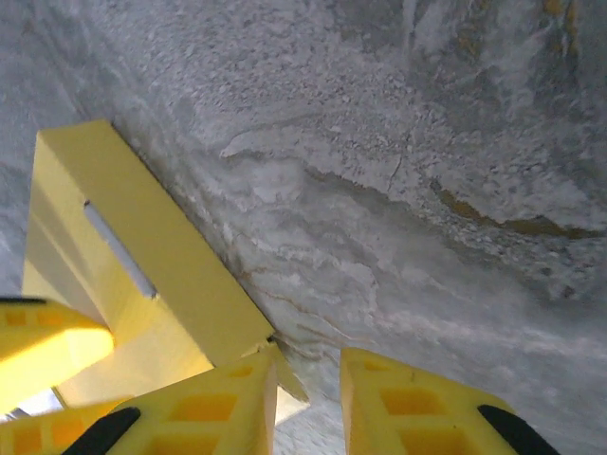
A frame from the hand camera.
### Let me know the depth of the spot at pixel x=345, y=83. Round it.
4 inches.

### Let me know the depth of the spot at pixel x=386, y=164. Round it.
4 inches.

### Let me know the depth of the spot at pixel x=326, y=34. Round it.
4 inches.

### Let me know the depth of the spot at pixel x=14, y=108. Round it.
9 inches.

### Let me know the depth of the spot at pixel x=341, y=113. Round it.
4 inches.

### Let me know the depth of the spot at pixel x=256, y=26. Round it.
5 inches.

